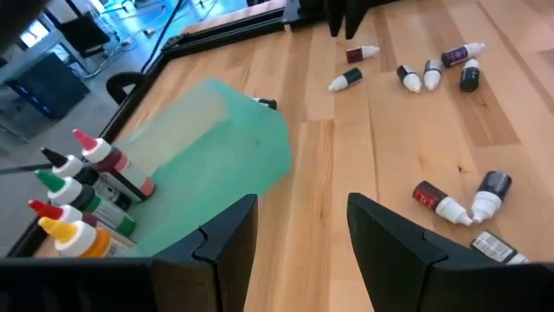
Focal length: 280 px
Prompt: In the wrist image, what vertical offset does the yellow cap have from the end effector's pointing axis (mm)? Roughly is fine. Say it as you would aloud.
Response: Seventy-six millimetres down.

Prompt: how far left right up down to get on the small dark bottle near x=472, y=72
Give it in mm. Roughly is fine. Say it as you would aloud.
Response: Two hundred eleven millimetres to the right, forty millimetres up.

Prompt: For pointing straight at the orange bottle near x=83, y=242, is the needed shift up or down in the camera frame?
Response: Down.

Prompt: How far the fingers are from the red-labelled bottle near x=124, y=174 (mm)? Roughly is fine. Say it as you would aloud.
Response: Three hundred four millimetres.

